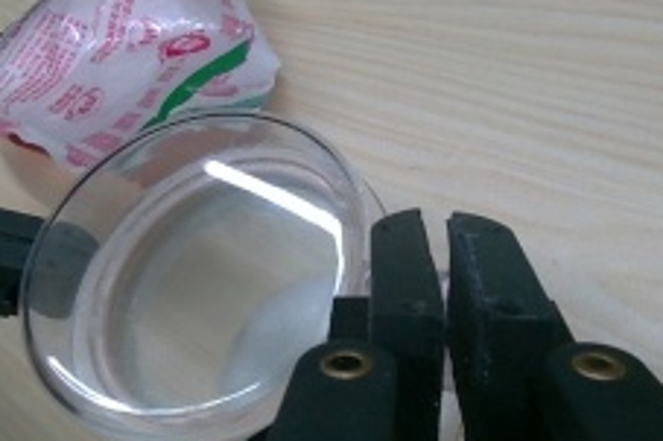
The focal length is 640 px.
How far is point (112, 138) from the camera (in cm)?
25.4
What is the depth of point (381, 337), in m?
0.076
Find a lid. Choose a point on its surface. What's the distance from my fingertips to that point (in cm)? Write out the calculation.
Where the fingertips would meet: at (431, 261), depth ~ 11.2 cm
Lid: at (188, 273), depth ~ 14.8 cm
Ahead = object depth - fingertip depth = 14.8 - 11.2 = 3.6 cm
Right of the fingertips ~ -5.4 cm
Down from the fingertips ~ 0.5 cm
Straight-line distance = sqrt(ahead**2 + right**2 + down**2) = sqrt(3.6**2 + (-5.4)**2 + 0.5**2) = 6.5 cm
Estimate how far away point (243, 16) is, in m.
0.286
